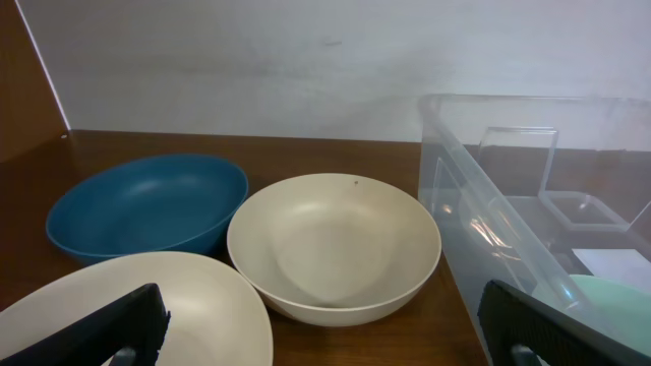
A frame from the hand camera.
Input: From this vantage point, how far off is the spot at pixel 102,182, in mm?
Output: 403
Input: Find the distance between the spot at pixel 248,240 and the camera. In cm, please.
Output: 32.4
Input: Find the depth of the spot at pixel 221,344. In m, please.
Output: 0.248
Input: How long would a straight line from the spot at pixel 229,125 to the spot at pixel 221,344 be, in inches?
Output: 18.0
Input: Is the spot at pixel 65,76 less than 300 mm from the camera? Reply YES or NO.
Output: NO
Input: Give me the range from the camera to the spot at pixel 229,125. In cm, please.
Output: 62.8
